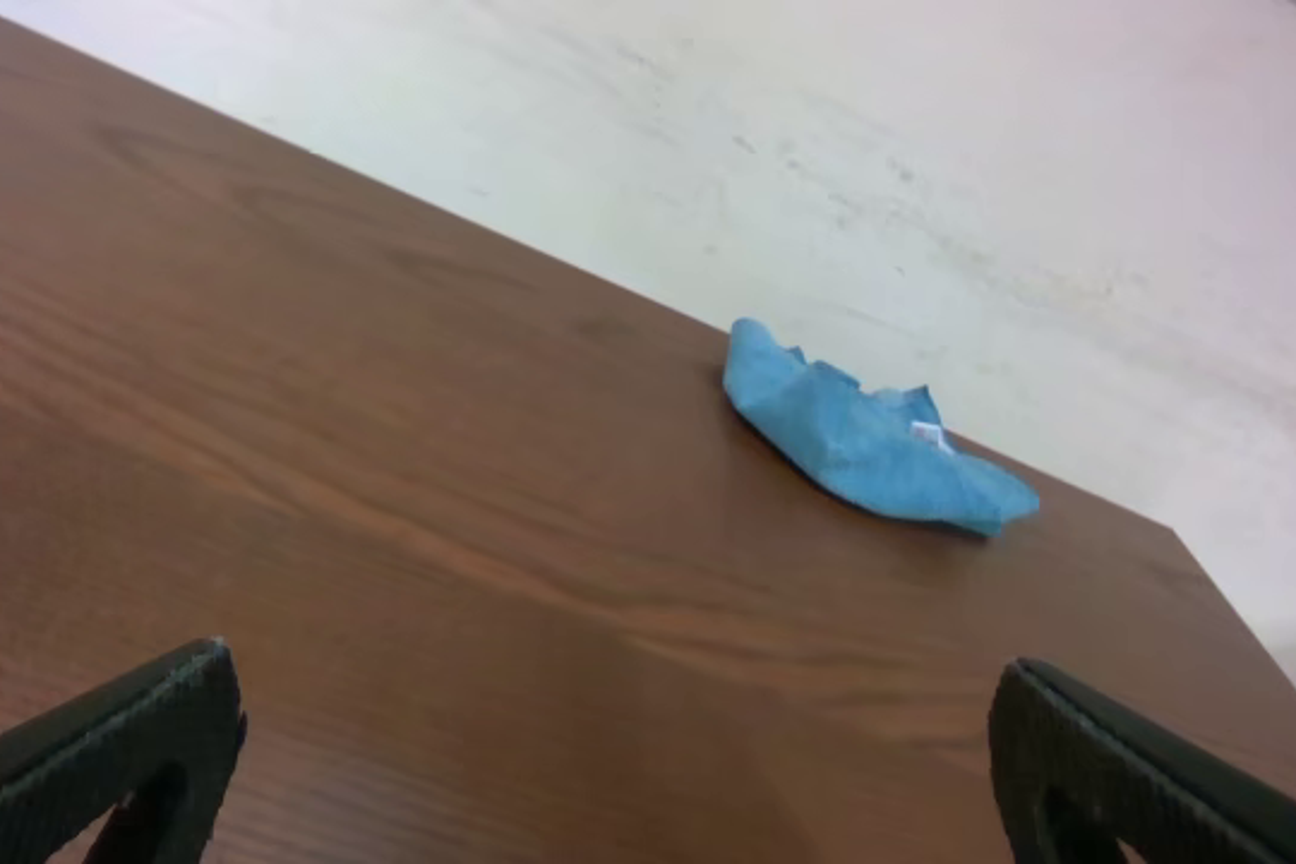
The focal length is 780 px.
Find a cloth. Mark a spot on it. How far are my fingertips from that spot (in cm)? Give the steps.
Where the fingertips would meet: at (608, 714), depth ≈ 9.5 cm
Cloth: at (865, 440), depth ≈ 47.6 cm
Ahead = object depth - fingertip depth = 47.6 - 9.5 = 38.1 cm
Right of the fingertips ≈ 15.6 cm
Down from the fingertips ≈ -2.8 cm
Distance = √(ahead² + right² + down²) = √(38.1² + 15.6² + (-2.8)²) = 41.3 cm
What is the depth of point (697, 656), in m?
0.339
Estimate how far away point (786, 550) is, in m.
0.426
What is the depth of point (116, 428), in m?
0.310
